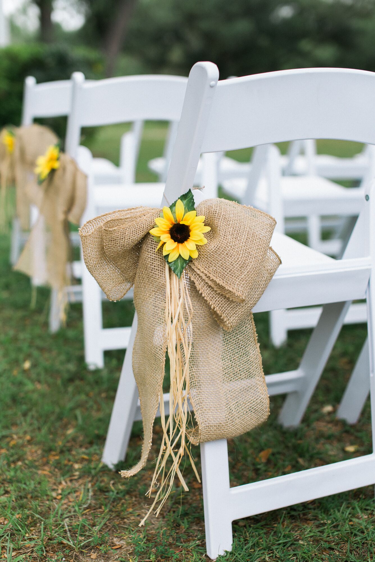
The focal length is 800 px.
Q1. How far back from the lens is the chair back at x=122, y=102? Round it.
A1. Approximately 7 feet.

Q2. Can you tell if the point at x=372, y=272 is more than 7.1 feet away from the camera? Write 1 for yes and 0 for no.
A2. 0

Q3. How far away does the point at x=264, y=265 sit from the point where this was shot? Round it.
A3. Approximately 5 feet.

